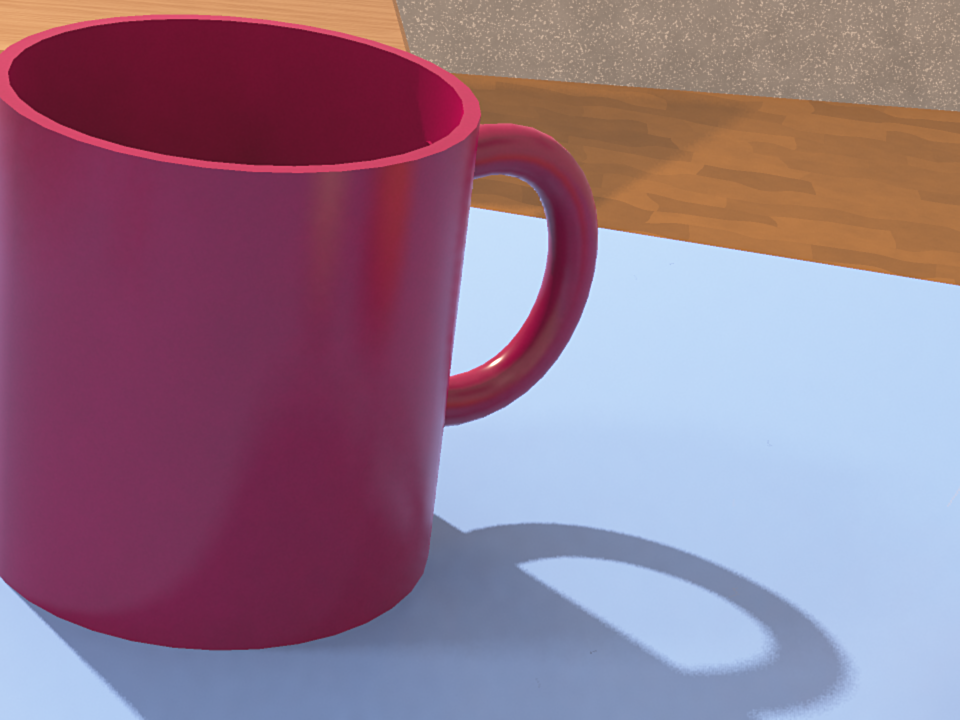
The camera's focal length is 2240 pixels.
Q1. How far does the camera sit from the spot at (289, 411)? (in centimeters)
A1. 37.5

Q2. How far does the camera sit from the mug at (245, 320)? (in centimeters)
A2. 36.6

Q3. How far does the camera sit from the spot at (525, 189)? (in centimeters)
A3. 302.4

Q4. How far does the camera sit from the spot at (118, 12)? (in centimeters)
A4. 197.1

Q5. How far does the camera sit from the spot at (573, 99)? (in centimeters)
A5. 341.2

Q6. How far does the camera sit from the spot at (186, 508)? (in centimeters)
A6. 38.0

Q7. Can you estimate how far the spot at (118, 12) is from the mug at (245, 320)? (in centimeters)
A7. 165.7

